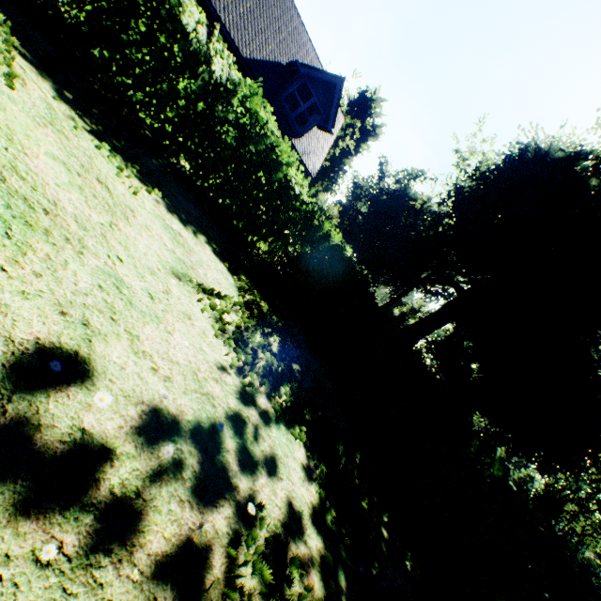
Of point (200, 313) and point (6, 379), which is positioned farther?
point (200, 313)

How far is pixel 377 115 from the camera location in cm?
4872

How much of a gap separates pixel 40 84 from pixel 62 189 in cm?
198

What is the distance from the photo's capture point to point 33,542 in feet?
4.14

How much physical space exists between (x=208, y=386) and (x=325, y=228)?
19.4 feet

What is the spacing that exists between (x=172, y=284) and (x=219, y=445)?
1.89 meters

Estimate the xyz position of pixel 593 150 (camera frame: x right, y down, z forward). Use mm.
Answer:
(24780, -12648, 25375)

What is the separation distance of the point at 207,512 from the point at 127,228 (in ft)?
9.51

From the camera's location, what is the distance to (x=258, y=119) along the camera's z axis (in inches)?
239

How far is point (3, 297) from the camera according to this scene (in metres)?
1.75

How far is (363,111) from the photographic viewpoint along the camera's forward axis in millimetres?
47062

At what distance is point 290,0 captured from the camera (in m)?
16.0

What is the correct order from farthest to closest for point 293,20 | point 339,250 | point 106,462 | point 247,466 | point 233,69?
point 293,20
point 339,250
point 233,69
point 247,466
point 106,462

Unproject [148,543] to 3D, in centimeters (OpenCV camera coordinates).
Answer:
(-82, 131, 162)

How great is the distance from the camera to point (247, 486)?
254 centimetres

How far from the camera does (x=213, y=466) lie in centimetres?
235

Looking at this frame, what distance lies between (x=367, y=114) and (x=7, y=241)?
5546 cm

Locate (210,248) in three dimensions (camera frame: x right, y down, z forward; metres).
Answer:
(-1.66, -0.96, 5.55)

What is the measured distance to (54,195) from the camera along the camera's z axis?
103 inches

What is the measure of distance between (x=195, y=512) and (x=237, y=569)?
1.54 feet

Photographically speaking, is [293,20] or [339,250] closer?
[339,250]

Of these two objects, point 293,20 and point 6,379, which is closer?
point 6,379

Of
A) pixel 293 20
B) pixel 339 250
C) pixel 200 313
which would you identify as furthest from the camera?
pixel 293 20
